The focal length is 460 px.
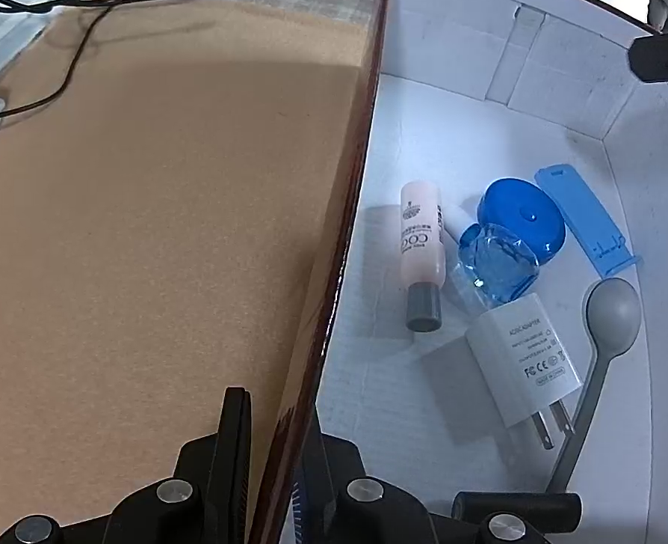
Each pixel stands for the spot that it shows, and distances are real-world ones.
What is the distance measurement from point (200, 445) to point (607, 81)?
31.8 centimetres

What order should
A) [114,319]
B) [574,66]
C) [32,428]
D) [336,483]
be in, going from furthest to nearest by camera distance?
[574,66] → [114,319] → [32,428] → [336,483]

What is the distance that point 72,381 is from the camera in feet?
0.536

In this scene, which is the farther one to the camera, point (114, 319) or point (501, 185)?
point (501, 185)

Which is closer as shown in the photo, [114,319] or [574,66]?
[114,319]

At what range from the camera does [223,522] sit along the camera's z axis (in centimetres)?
7.1

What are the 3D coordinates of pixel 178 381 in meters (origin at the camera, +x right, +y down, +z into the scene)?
(-0.061, 0.044, 0.172)

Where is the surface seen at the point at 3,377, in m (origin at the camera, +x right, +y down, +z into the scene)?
(-0.141, 0.046, 0.157)

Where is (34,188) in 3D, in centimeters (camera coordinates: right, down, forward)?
(-16.1, -4.7, 20.9)

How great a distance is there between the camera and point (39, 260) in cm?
18.9

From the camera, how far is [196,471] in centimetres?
8.5

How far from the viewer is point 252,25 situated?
30.9cm

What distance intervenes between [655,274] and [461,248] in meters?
0.125

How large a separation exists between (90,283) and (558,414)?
221 millimetres

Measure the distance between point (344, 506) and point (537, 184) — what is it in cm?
23.8

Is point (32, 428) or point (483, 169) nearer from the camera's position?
point (32, 428)

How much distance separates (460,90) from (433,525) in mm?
284

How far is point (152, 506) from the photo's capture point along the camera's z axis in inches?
2.73

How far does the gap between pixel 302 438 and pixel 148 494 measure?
32 mm

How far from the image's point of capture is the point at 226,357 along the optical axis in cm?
18.0

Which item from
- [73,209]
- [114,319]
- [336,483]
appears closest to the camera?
[336,483]

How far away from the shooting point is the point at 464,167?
0.253m

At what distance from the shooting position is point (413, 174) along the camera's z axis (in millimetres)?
243
